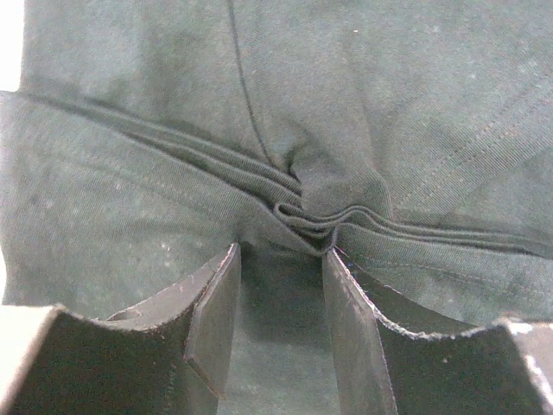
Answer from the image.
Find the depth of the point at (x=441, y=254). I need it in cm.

about 14.2 centimetres

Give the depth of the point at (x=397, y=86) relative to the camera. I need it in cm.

about 13.0 centimetres

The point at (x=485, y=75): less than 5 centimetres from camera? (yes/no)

no

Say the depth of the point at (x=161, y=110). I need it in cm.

about 14.0 centimetres

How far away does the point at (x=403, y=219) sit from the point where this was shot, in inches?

about 5.5 inches

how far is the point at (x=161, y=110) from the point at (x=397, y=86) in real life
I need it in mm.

about 95 millimetres

